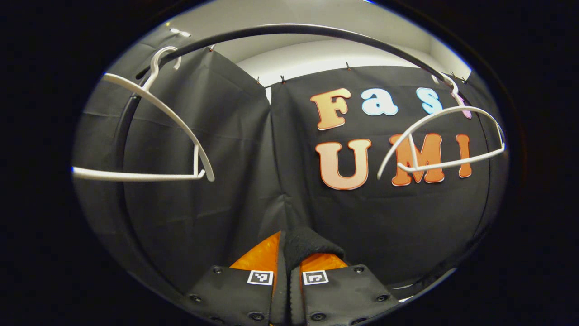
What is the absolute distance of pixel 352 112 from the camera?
72.6 centimetres

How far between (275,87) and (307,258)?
1.27 m

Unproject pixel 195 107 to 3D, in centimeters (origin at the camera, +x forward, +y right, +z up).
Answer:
(47.6, -39.7, 27.5)

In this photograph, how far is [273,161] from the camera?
36.55 inches

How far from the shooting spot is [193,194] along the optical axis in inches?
17.80

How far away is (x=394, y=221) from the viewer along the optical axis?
1.838 feet

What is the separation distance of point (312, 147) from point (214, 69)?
78.7 cm

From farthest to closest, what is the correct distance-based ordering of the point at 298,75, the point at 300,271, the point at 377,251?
the point at 298,75
the point at 377,251
the point at 300,271

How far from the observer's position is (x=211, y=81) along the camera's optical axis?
539mm

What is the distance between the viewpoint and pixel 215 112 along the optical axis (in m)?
0.58

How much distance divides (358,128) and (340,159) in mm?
219

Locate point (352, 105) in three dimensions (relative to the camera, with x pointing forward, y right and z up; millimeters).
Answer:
(728, 377, 400)

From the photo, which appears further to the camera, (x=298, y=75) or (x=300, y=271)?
(x=298, y=75)

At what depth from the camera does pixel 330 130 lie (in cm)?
79.4

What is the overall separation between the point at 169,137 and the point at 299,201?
796 millimetres

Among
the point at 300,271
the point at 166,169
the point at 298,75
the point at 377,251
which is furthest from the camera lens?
the point at 298,75

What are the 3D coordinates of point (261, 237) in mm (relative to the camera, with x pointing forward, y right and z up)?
(721, -155, -471)

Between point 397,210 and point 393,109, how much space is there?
24.37 inches

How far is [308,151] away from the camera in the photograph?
2.886 feet

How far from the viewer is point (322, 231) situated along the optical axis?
0.78 meters

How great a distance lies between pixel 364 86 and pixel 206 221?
3.862ft

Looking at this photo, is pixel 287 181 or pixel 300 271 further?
pixel 287 181
